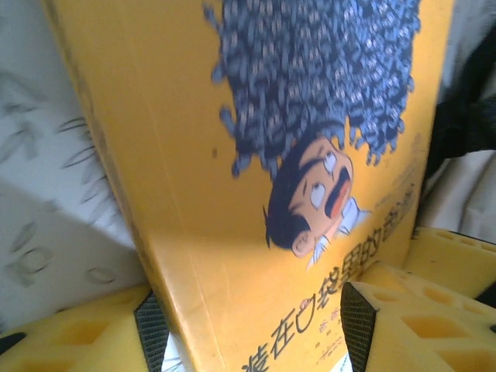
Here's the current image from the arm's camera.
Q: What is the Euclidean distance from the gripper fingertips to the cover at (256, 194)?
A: Approximately 34 millimetres
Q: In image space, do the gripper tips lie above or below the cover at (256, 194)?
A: Below
